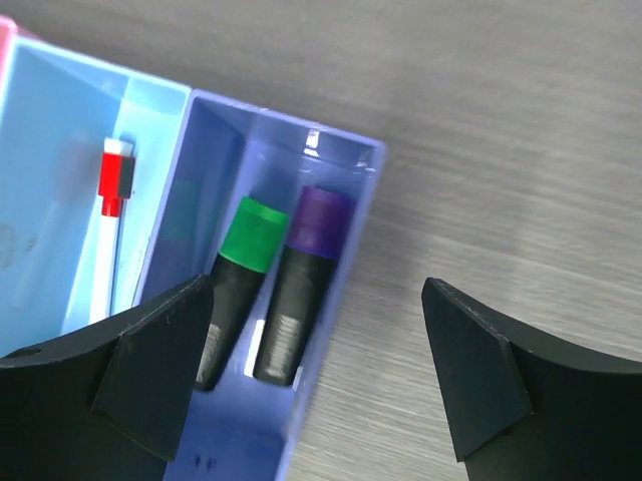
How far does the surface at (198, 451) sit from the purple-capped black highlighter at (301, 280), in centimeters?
Somewhere around 9.1 cm.

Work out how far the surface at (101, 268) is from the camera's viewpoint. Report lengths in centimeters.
Looks like 21.2 cm.

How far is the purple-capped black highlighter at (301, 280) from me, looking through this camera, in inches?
About 7.2 in.

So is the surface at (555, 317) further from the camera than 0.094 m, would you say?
Yes.

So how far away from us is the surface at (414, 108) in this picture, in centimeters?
Maybe 20.5 cm.

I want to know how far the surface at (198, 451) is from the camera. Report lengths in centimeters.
Approximately 17.8 cm.

